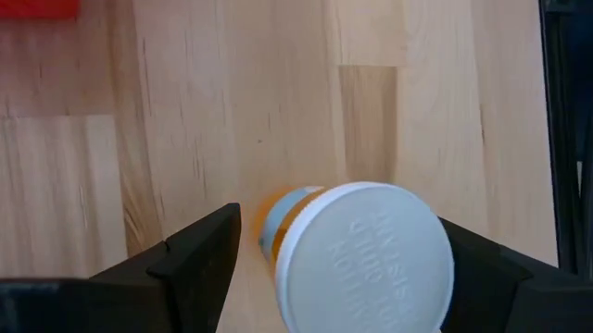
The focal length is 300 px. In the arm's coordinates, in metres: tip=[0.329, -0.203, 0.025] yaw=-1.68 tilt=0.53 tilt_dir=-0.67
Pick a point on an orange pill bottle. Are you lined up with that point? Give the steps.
Orange pill bottle: pixel (357, 254)
Spot straight below the gripper: (326, 221)
Offset right in the image ~ -0.008 m (measured parallel to the ground, though from here the point appears right of the landing spot)
Offset up in the image ~ -0.004 m
Image right, in the arm's axes = (cos(yaw), sin(yaw)) = (cos(-1.68), sin(-1.68)) = (-0.109, -0.994)
Image up, in the arm's axes = (-sin(yaw), cos(yaw)) = (0.994, -0.109)
Move = offset right * image right + offset up * image up = -0.008 * (-0.109, -0.994) + (-0.004) * (0.994, -0.109) = (-0.003, 0.008) m
Target = tip + move = (0.329, -0.203) + (-0.003, 0.008) = (0.326, -0.195) m
Length of the move = sqrt((-0.003)**2 + 0.008**2) = 0.009 m
Lined up (within 0.02 m)? 0.009 < 0.02, so yes
